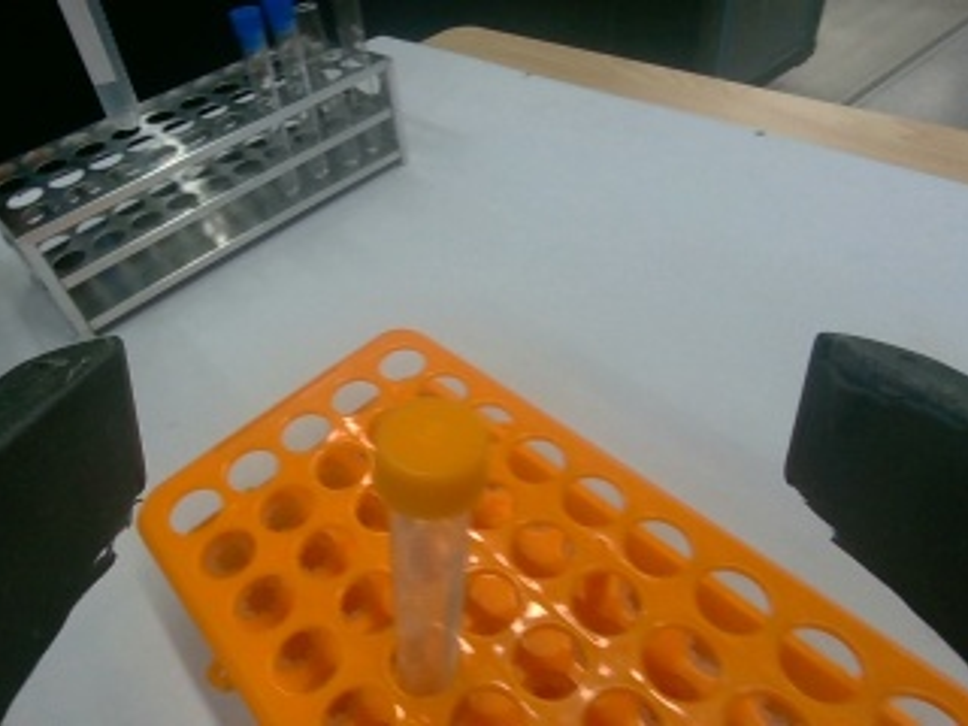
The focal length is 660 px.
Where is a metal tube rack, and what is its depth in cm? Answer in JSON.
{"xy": [179, 192], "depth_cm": 38.7}
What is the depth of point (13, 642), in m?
0.063
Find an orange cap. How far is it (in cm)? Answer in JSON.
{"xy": [428, 434], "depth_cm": 11.5}
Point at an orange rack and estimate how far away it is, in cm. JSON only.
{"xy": [636, 624], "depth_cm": 16.7}
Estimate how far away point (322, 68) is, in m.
0.413
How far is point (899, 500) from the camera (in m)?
0.070
